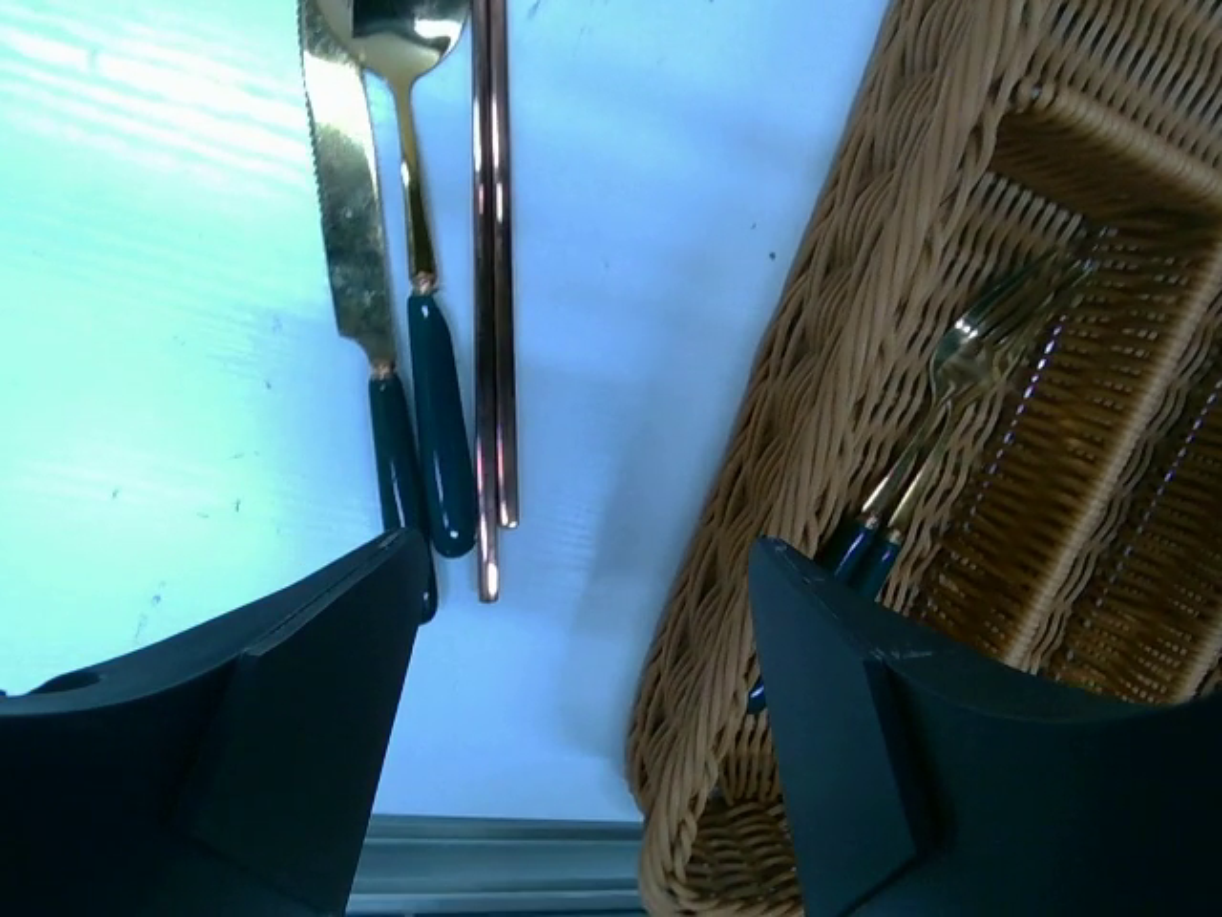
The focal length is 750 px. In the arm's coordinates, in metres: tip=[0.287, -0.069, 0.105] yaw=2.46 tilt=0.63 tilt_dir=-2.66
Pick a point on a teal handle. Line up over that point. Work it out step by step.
Teal handle: pixel (447, 469)
Where the gripper would land: (511, 430)
Gap right in the picture ~ -0.020 m
Gap up in the picture ~ -0.010 m
Picture right, in the arm's axes = (cos(yaw), sin(yaw)) = (cos(2.46), sin(2.46)) = (-0.777, 0.630)
Picture up, in the arm's axes = (-sin(yaw), cos(yaw)) = (-0.630, -0.777)
Move = gap right * picture right + gap up * picture up = -0.020 * (-0.777, 0.630) + (-0.010) * (-0.630, -0.777) = (0.022, -0.005) m
New position = tip + move = (0.287, -0.069) + (0.022, -0.005) = (0.309, -0.074) m
Length of the move = sqrt(0.022**2 + (-0.005)**2) = 0.023 m
Lined up before the move (within 0.02 m)? 0.023 >= 0.02, so no
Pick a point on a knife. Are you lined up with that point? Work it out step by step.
Knife: pixel (337, 106)
Where the gripper would land: (511, 430)
Gap right in the picture ~ -0.042 m
Gap up in the picture ~ 0.090 m
Picture right, in the arm's axes = (cos(yaw), sin(yaw)) = (cos(2.46), sin(2.46)) = (-0.777, 0.630)
Picture up, in the arm's axes = (-sin(yaw), cos(yaw)) = (-0.630, -0.777)
Move = gap right * picture right + gap up * picture up = -0.042 * (-0.777, 0.630) + 0.090 * (-0.630, -0.777) = (-0.024, -0.096) m
New position = tip + move = (0.287, -0.069) + (-0.024, -0.096) = (0.263, -0.165) m
Length of the move = sqrt((-0.024)**2 + (-0.096)**2) = 0.099 m
Lined up (within 0.02 m)? 0.099 >= 0.02, so no
